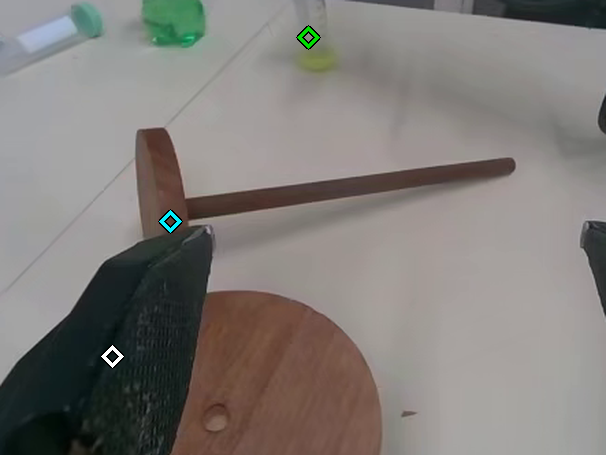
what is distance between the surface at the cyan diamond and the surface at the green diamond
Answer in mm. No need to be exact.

304 mm

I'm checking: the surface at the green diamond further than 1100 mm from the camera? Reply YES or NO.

NO

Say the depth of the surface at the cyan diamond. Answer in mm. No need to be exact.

246 mm

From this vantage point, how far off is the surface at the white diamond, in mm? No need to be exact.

65 mm

